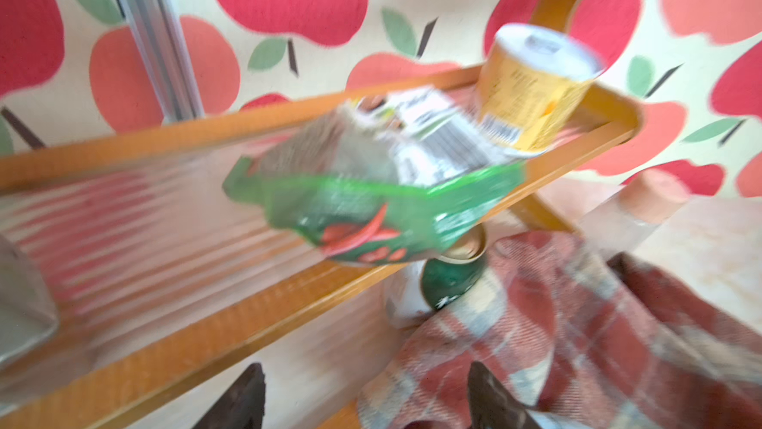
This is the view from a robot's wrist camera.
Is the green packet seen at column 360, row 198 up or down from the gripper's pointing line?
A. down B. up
B.
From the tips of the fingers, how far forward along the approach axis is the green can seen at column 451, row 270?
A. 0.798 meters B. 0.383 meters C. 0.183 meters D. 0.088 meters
D.
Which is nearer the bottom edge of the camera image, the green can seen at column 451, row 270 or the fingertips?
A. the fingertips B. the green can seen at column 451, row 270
A.
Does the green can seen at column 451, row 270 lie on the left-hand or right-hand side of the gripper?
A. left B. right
B.
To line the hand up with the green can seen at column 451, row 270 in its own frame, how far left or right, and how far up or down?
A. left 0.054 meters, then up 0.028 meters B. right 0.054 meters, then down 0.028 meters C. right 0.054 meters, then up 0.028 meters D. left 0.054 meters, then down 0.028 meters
B.
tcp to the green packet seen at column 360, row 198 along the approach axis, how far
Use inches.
0.7 inches.
